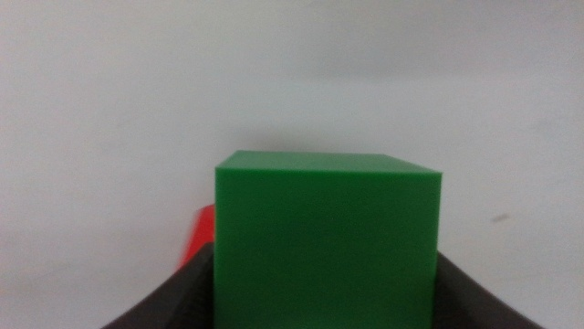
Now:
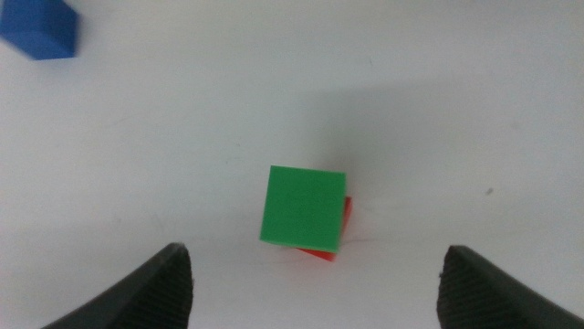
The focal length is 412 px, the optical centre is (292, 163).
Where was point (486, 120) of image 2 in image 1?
[527, 94]
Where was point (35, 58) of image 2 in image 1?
out of view
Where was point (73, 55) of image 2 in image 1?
out of view
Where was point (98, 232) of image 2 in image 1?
out of view
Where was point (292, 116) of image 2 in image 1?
[223, 79]
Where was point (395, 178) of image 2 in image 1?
hidden
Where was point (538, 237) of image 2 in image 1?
[580, 274]
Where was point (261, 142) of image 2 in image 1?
[174, 120]
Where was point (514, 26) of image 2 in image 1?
out of view
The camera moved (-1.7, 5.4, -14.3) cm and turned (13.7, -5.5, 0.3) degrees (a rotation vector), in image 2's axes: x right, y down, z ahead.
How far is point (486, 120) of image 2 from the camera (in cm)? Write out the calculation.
Same point in image 1: (527, 94)
Lens distortion: small
Corrected for the turn = (527, 94) rotated by (-13.7, 5.5, -0.3) degrees = (579, 191)
Parallax in x = 579 − 486 = 93 px
Pixels from centre = 579 − 292 = 287 px
Depth = (focal length × move right − pixels from centre × move ahead) / parallax = (412 × (-1.7) − 287 × (-14.3)) / 93 = (-700.4 − (-4104.1)) / 93 = 3403.7 / 93 = 36.6 cm
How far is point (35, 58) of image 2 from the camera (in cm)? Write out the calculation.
Same point in image 1: out of view, so can't triangulate
Estimated depth ≈ 43.1 cm
